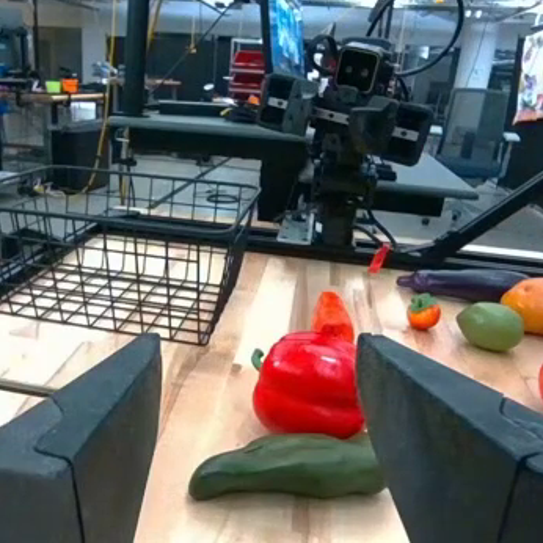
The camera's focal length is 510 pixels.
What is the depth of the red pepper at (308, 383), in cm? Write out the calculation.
Actual size ≈ 7.0 cm
Opposite edges: (308, 331), (308, 432)
Apparent size = 432 - 331 = 101 px
Distance from the camera = focal length · actual size / apparent size = 510 · 7.0 / 101 = 35.3 cm
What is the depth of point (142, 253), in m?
0.73
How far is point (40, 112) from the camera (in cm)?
510.5
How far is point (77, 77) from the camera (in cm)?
488.4
